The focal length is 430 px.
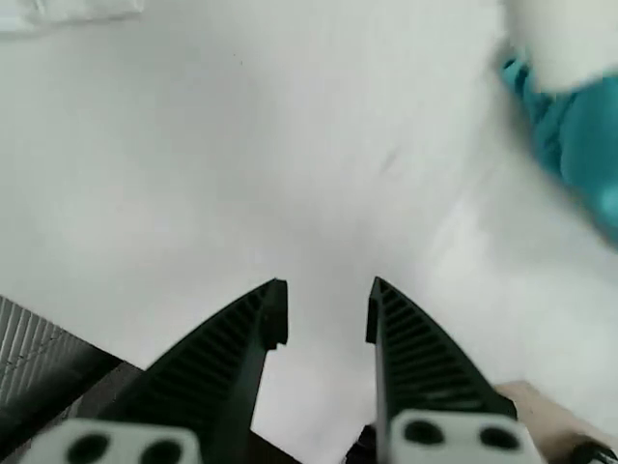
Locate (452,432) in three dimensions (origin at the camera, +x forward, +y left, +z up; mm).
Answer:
(75, -25, -34)

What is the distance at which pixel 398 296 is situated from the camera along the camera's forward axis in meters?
0.121

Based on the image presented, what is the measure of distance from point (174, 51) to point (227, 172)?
6.3cm

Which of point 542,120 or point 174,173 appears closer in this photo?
point 542,120

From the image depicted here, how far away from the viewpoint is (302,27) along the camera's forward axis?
201 millimetres

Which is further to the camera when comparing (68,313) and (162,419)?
(68,313)

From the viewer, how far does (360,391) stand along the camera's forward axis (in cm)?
22.9

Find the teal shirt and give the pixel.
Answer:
(580,144)

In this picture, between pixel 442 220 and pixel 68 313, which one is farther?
pixel 68 313

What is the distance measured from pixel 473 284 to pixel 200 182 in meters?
0.144

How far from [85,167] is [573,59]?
0.238 m

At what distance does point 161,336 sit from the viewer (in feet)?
0.800

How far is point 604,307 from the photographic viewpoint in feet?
0.657

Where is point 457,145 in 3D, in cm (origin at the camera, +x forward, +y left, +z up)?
(19.8, -6.7, 3.9)

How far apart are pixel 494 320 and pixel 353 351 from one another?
0.070 m

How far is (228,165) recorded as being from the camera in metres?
0.219

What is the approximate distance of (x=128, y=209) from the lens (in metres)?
0.233

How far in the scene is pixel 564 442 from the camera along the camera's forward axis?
216 mm
